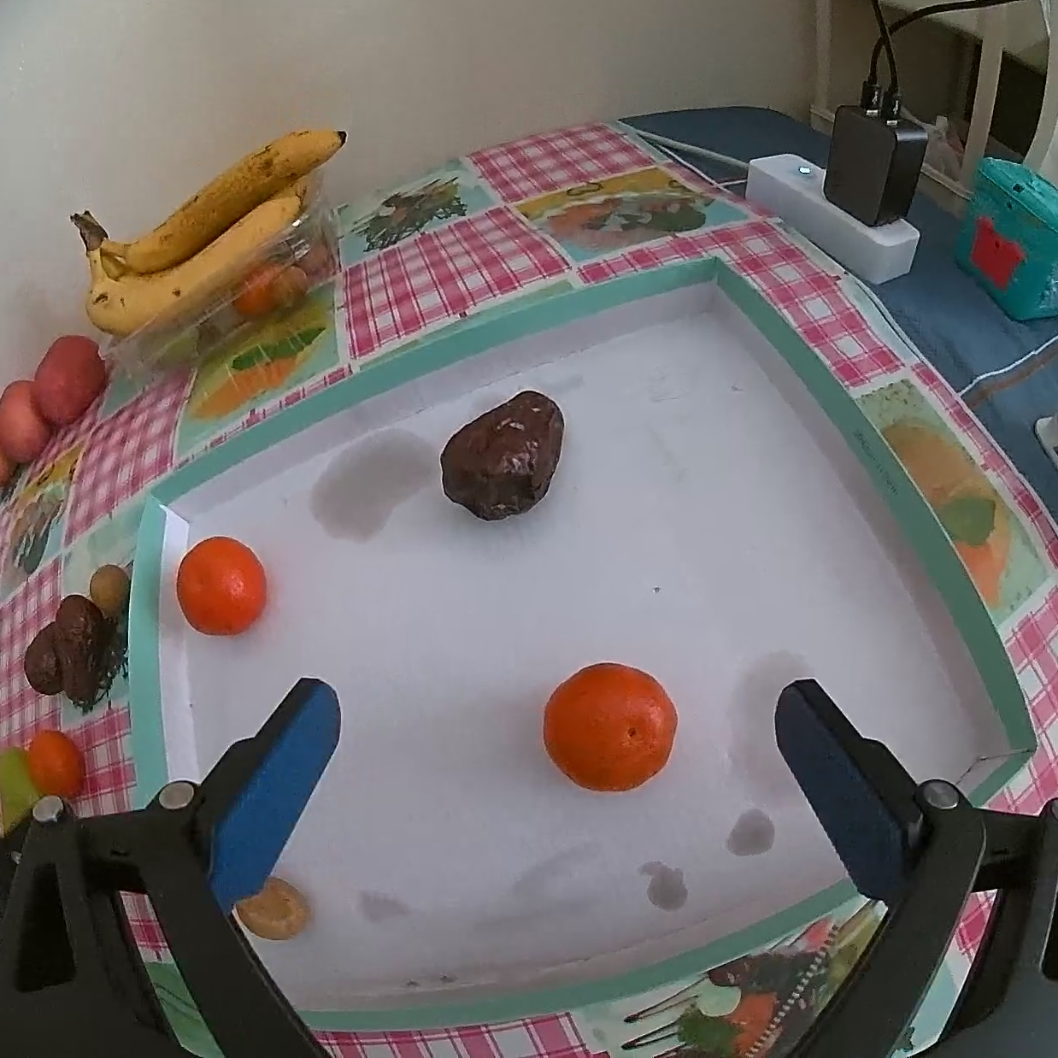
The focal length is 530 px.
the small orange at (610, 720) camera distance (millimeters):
128
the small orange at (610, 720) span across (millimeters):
36
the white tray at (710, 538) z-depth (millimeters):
177
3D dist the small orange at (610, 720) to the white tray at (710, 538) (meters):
0.08
